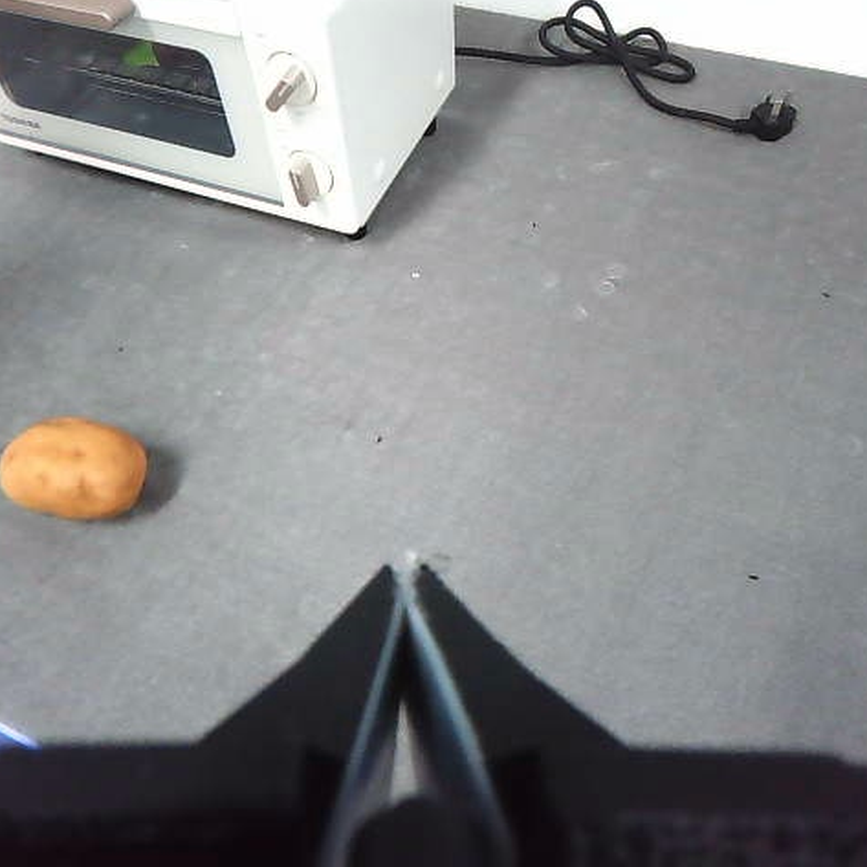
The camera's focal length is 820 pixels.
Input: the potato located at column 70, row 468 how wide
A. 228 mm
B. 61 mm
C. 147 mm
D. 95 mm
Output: B
